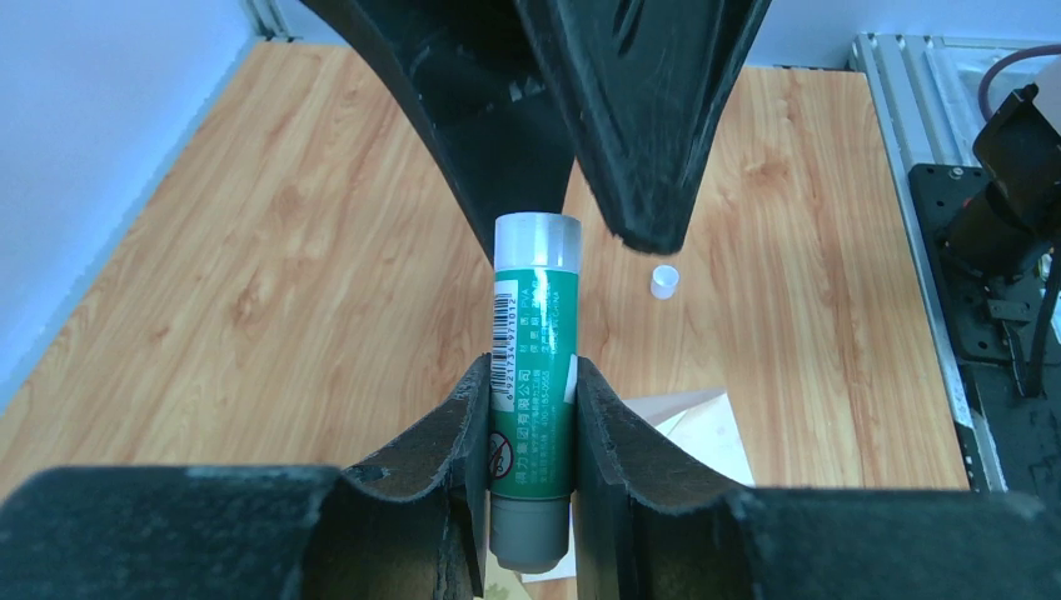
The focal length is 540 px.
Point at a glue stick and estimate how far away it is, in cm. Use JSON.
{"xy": [536, 236], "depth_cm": 11.3}
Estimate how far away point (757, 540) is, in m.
0.036
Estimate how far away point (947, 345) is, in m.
0.410
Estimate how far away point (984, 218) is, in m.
0.401
